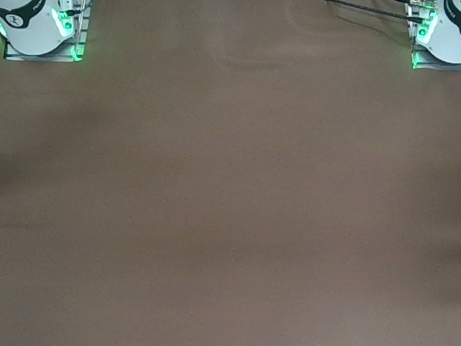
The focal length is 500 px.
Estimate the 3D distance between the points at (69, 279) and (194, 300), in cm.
26.9
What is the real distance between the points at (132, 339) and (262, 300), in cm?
28.1
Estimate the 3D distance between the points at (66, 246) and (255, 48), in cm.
65.8
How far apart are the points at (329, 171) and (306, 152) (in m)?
0.07
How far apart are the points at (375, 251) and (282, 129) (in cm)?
35.8
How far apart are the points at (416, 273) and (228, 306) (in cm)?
40.8
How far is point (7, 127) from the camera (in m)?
1.19
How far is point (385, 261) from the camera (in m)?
1.09
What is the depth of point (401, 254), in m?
1.09
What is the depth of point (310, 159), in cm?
116.2
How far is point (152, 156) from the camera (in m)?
1.17
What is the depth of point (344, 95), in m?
1.22
